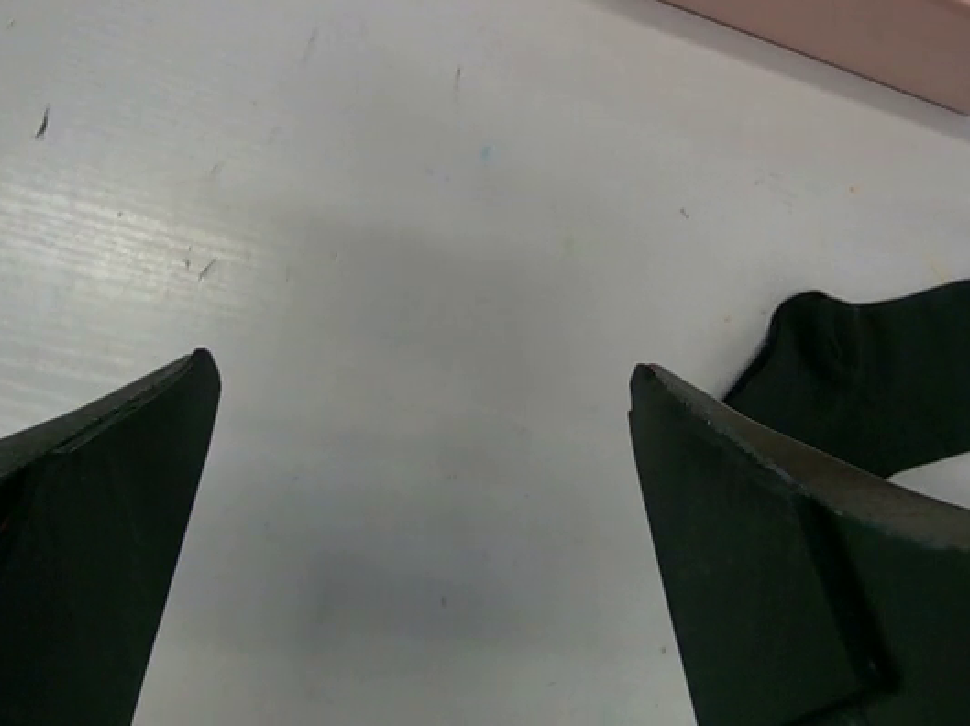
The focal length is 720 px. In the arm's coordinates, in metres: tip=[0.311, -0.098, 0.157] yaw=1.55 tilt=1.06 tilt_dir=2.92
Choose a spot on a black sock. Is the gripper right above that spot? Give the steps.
Black sock: pixel (919, 378)
Spot straight below the gripper: (316, 382)
Offset right in the picture ≈ 0.313 m
Offset up in the picture ≈ 0.008 m
Picture right, in the arm's axes = (cos(yaw), sin(yaw)) = (cos(1.55), sin(1.55)) = (0.021, 1.000)
Picture up, in the arm's axes = (-sin(yaw), cos(yaw)) = (-1.000, 0.021)
Move = offset right * picture right + offset up * picture up = 0.313 * (0.021, 1.000) + 0.008 * (-1.000, 0.021) = (-0.001, 0.313) m
Target = tip + move = (0.311, -0.098) + (-0.001, 0.313) = (0.310, 0.215) m
Length of the move = sqrt((-0.001)^2 + 0.313^2) = 0.313 m
Lined up (within 0.02 m)? 0.313 >= 0.02, so no
